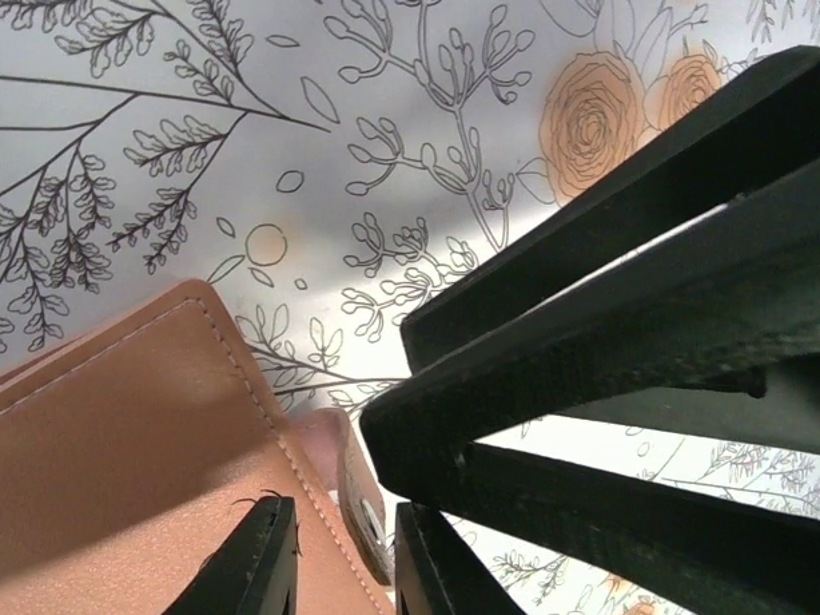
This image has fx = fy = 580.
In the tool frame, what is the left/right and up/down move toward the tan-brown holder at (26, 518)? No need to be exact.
left 5 centimeters, then up 0 centimeters
